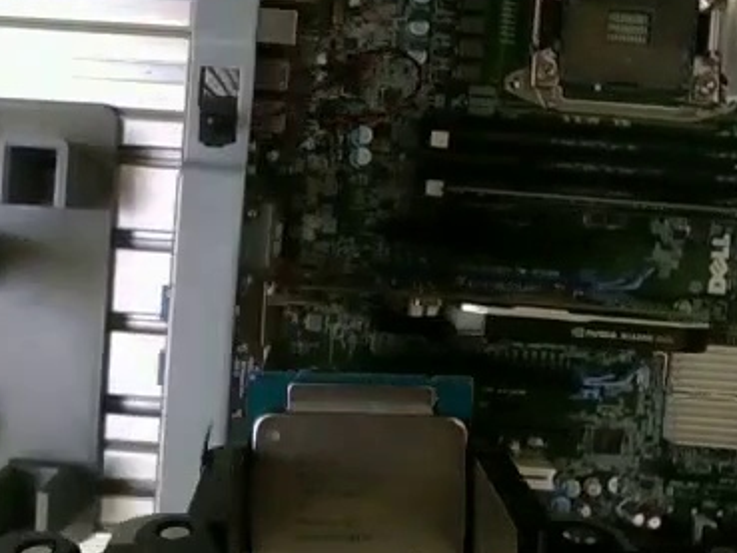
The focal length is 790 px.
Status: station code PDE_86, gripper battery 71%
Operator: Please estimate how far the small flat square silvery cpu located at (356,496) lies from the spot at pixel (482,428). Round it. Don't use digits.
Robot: Eight inches
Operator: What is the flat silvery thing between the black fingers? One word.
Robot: CPU
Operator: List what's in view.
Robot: A CPU, black gripper fingers, a Dell circuit board with slots and a socket, a pale heatsink and a grey metal case.
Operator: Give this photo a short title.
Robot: Gripper holding a CPU over a motherboard
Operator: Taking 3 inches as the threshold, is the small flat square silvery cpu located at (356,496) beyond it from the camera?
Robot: Yes
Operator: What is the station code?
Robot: PDE_86
